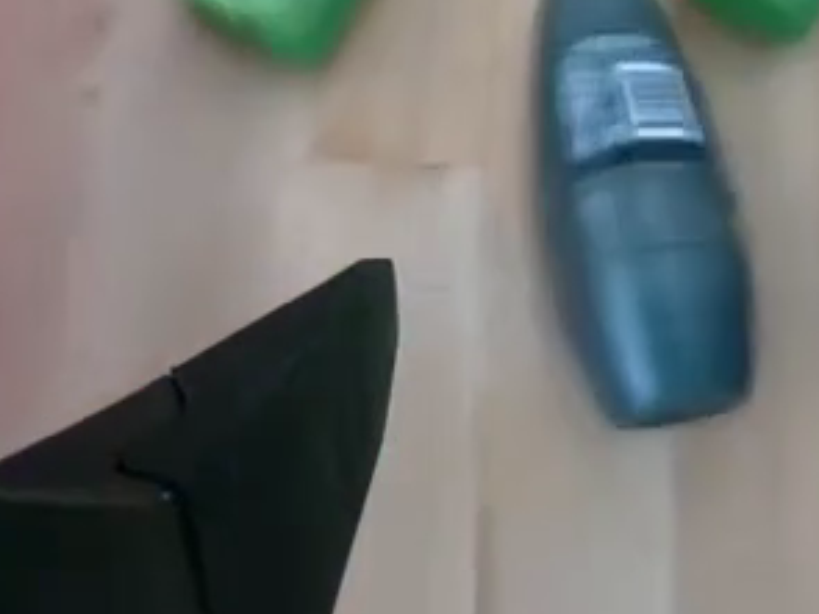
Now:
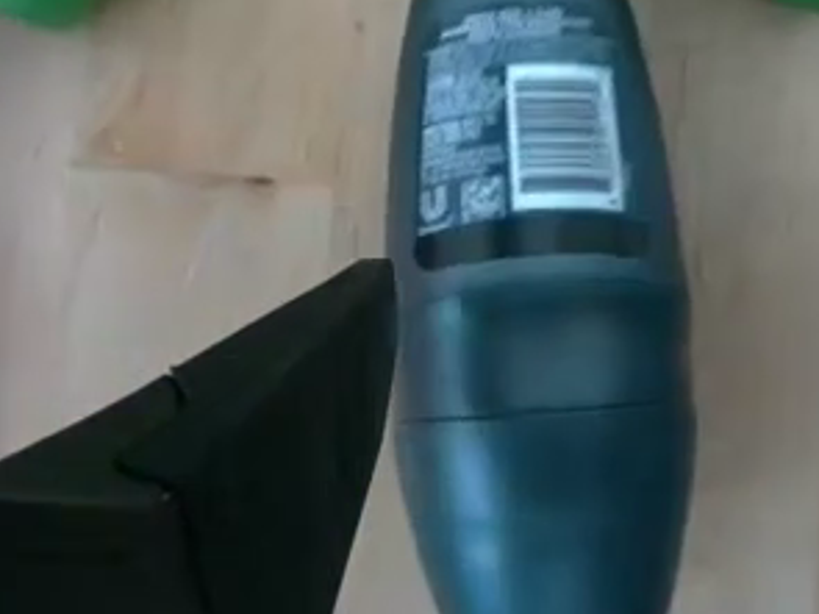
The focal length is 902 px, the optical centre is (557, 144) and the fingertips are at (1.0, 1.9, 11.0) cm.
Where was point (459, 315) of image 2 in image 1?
[605, 201]
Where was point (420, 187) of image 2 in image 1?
[569, 136]
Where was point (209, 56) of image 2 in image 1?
[396, 89]
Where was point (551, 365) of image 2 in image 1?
[666, 223]
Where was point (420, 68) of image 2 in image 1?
[556, 71]
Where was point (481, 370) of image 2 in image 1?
[622, 230]
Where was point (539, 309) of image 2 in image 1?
[657, 190]
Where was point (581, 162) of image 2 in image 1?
[670, 113]
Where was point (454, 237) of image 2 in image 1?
[598, 157]
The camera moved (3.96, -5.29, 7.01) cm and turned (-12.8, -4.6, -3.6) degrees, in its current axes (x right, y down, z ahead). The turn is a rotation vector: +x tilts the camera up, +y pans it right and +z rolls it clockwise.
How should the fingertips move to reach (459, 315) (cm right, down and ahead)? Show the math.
Match in image 1: (605, 201)
Lens distortion: small
Corrected for the turn = (605, 201) rotated by (12.8, 4.6, 3.6) degrees = (682, 3)
Shift in y = 3 - 315 = -312 px
Pixels from centre = 3 - 144 = -141 px
Depth = (focal length * move down - pixels from centre * move ahead) / shift = (902 * (-5.29) - (-141) * 7.01) / (-312) = (-4771.58 - (-988.41)) / (-312) = -3783.17 / (-312) = 12.1 cm
Right of the camera = (x - centre x) * depth / focal length = (459 - 557) * 12.1 / 902 = -1.3 cm
Down from the camera = (y - centre y) * depth / focal length = (315 - 144) * 12.1 / 902 = 2.3 cm
From the fingertips = (right, down, depth) - fingertips = (-1.3, 2.3, 12.1) - (1.0, 1.9, 11.0) = (-2.3, 0.4, 1.1) cm
Between the fingers? maybe
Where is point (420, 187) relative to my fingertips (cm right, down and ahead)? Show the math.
Match in image 1: (569, 136)
Lens distortion: small
Corrected for the turn = (569, 136) rotated by (12.8, 4.6, 3.6) degrees = (650, -67)
Shift in y = -67 - 187 = -254 px
Pixels from centre = -67 - 144 = -211 px
Depth = (focal length * move down - pixels from centre * move ahead) / shift = (902 * (-5.29) - (-211) * 7.01) / (-254) = (-4771.58 - (-1479.11)) / (-254) = -3292.47 / (-254) = 13.0 cm
Right of the camera = (x - centre x) * depth / focal length = (420 - 557) * 13.0 / 902 = -2.0 cm
Down from the camera = (y - centre y) * depth / focal length = (187 - 144) * 13.0 / 902 = 0.6 cm
From the fingertips = (right, down, depth) - fingertips = (-2.0, 0.6, 13.0) - (1.0, 1.9, 11.0) = (-3.0, -1.3, 2.0) cm
Between the fingers? no
